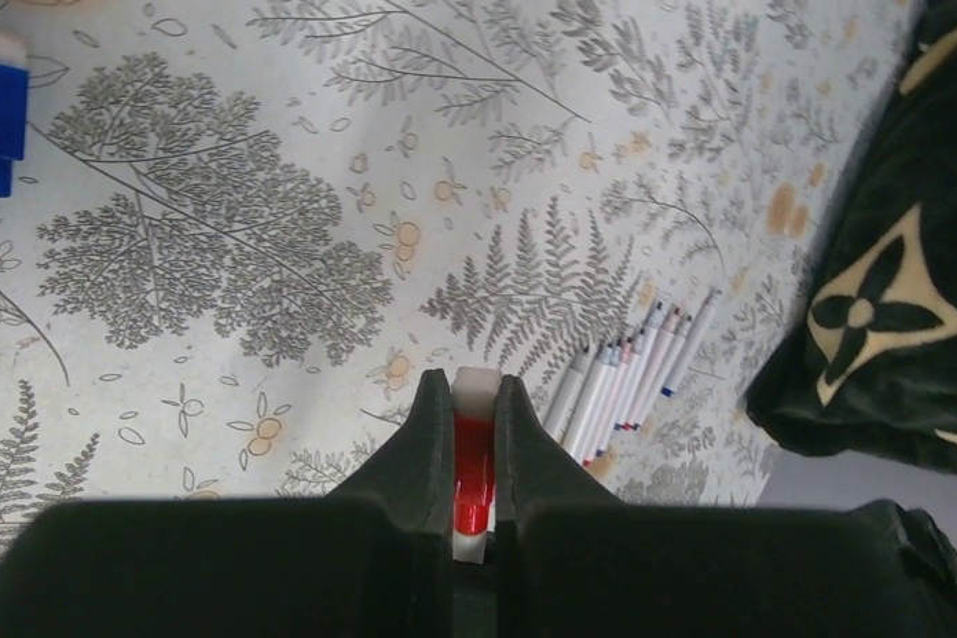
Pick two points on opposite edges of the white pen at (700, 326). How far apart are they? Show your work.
Actual size ≈ 8.7 cm
Opposite edges: (667, 396), (719, 288)
Size in the image = √((719 − 667)² + (396 − 288)²) = 120 px
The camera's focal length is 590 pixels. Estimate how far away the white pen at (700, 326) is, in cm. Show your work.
Depth = focal length × actual size / size in the image = 590 × 8.7 / 120 = 42.8 cm
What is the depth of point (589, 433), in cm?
36.8
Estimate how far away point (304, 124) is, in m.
0.205
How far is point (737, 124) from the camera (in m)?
0.379
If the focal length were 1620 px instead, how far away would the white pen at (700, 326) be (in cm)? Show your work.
Depth = focal length × actual size / size in the image = 1620 × 8.7 / 120 = 117.4 cm
